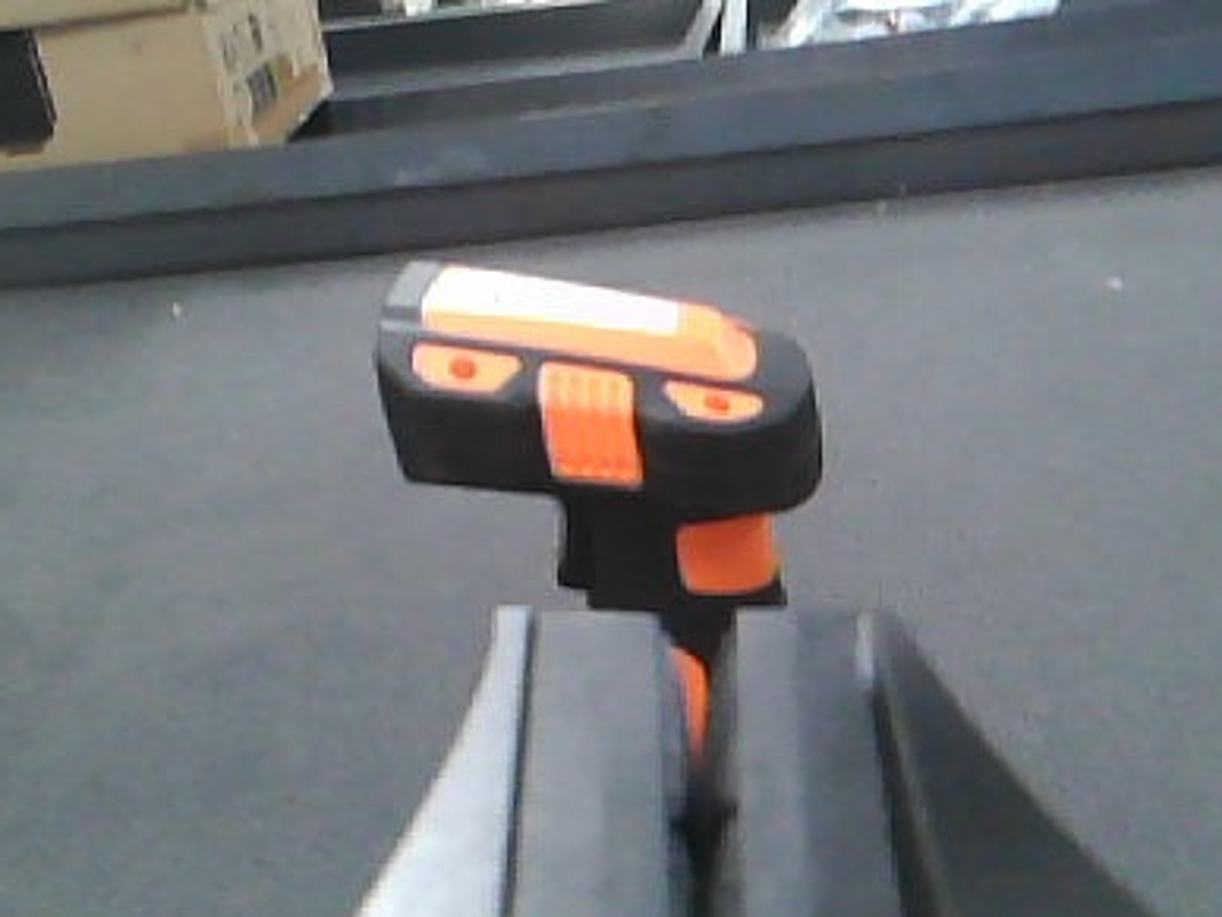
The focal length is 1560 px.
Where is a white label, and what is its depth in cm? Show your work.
Location: (467, 291)
Opposite edges: (431, 289), (679, 313)
Size in pixels = √((679 - 431)² + (313 - 289)²) = 249 px
True size ≈ 5.8 cm
Distance from the camera = focal length × true size / size in pixels = 1560 × 5.8 / 249 = 36.3 cm
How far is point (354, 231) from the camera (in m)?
1.005
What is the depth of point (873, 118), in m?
0.955
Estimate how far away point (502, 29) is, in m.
1.817
